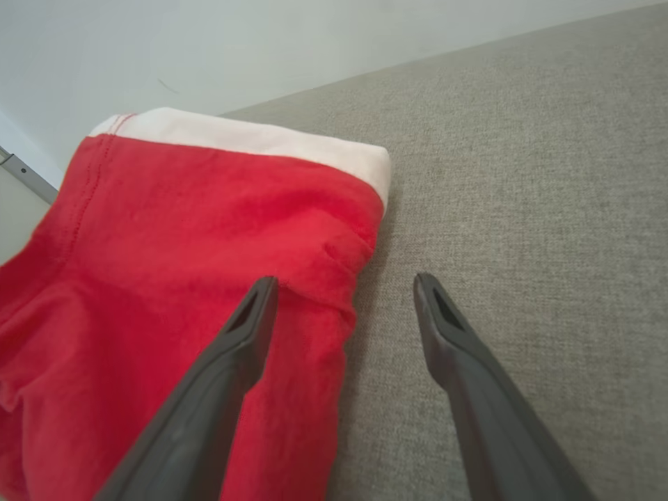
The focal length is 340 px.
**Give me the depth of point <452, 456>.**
Looks like 8.7 centimetres.

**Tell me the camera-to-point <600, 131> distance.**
13.4 centimetres, roughly.

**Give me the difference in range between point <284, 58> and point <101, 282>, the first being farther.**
Depth difference is 35.8 centimetres.

